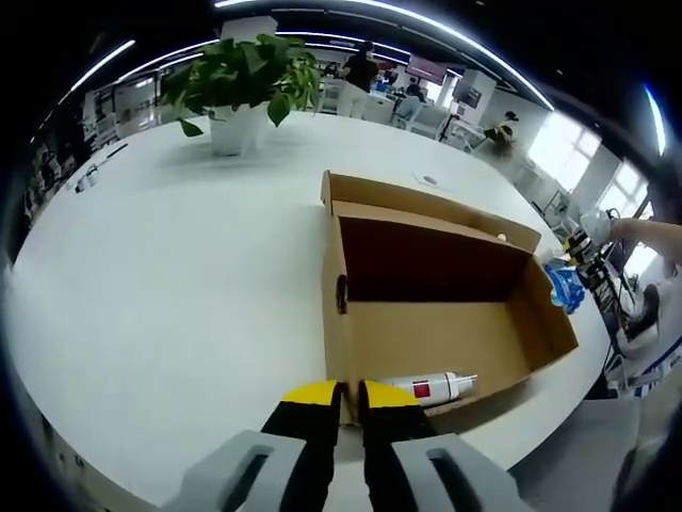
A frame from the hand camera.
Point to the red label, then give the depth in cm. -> x=421, y=389, 17 centimeters
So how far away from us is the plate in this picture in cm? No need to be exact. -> Not in frame.
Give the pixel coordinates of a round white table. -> x=160, y=277
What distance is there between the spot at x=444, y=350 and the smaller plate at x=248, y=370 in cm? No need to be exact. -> Not in this picture.
